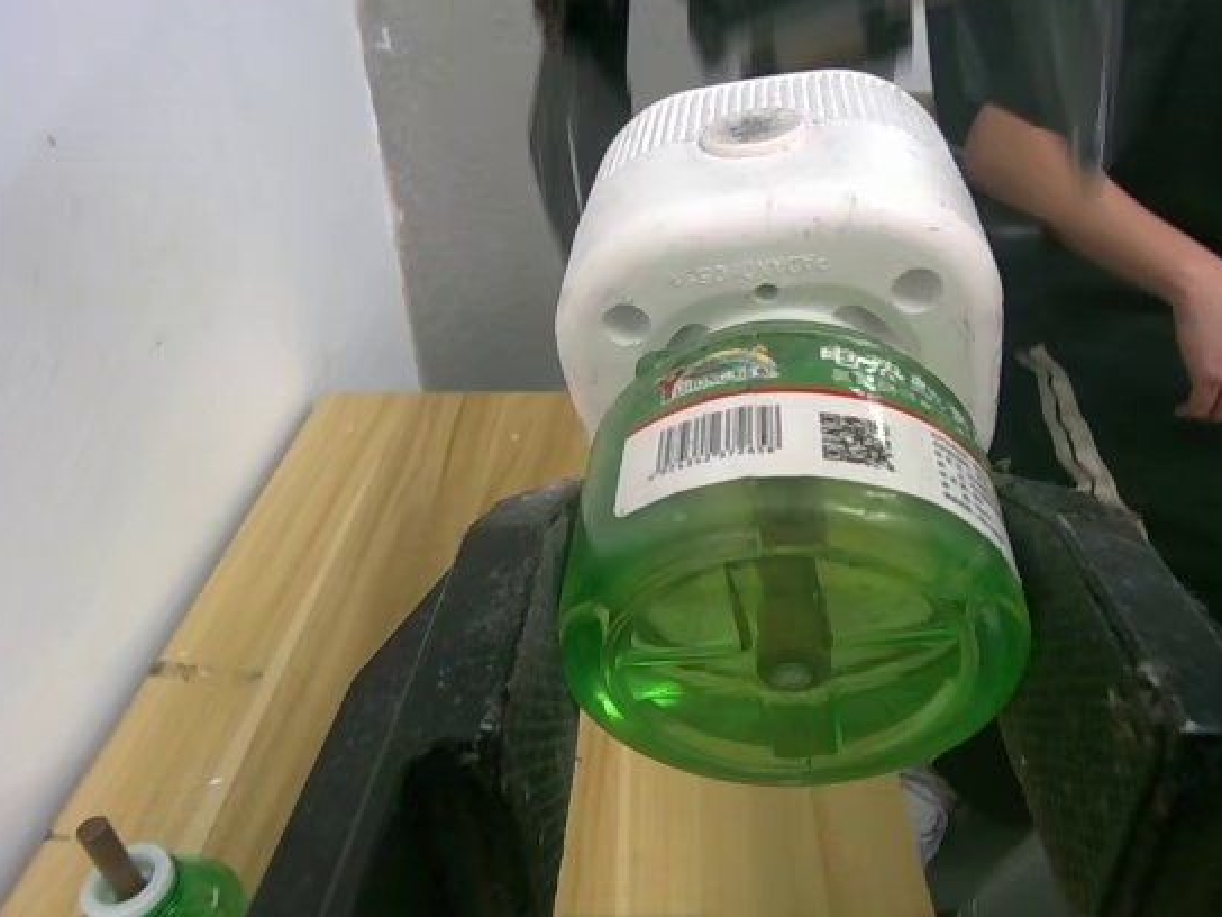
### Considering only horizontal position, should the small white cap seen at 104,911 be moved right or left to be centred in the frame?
Right.

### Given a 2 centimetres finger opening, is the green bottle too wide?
Yep.

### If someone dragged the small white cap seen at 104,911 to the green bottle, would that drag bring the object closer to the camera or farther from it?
Closer.

